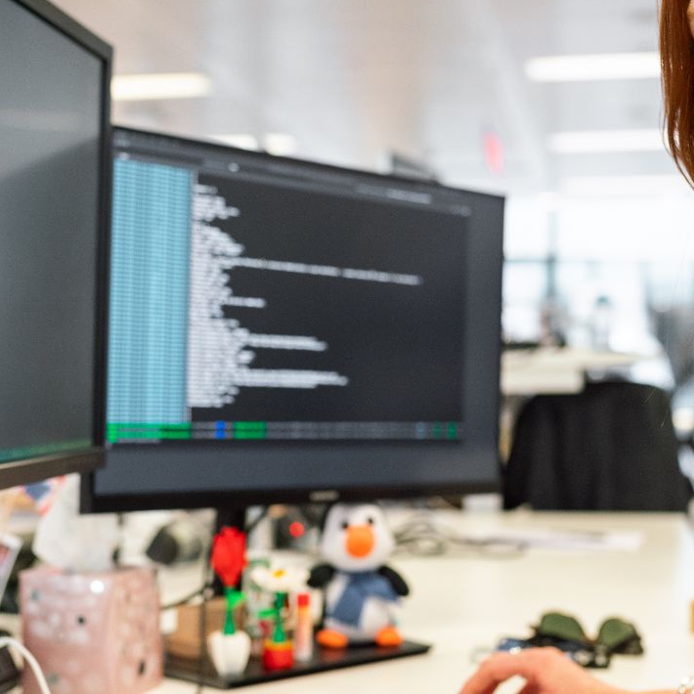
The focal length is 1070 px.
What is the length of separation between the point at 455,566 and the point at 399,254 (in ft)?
2.09

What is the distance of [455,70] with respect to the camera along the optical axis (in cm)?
610

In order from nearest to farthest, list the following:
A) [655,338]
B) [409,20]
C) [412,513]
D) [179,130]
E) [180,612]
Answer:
[180,612]
[412,513]
[409,20]
[179,130]
[655,338]

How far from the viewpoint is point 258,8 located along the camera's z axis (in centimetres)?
505

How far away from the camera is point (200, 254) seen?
1.16 meters

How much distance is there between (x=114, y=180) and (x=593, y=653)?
710mm

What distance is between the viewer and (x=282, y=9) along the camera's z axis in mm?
5075

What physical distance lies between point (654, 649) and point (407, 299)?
511 mm

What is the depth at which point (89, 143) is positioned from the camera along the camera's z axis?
105cm

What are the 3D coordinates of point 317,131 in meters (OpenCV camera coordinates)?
(-0.21, -1.53, 7.71)

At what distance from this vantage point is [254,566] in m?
1.15

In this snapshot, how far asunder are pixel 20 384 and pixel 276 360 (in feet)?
1.16

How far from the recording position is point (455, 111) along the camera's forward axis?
7.05 metres

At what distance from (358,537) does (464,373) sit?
30 centimetres

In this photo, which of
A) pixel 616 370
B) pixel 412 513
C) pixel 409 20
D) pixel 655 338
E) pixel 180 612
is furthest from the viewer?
pixel 655 338

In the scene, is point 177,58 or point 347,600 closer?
point 347,600

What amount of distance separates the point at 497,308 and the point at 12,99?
73cm

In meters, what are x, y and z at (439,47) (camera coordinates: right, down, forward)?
(0.49, -1.56, 5.66)

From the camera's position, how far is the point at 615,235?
11.2 meters

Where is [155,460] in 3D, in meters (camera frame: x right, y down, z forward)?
(-0.20, 0.12, 1.13)

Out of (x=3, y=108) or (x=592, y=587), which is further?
(x=592, y=587)

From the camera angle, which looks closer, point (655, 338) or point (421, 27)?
point (421, 27)

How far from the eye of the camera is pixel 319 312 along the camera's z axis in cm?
126
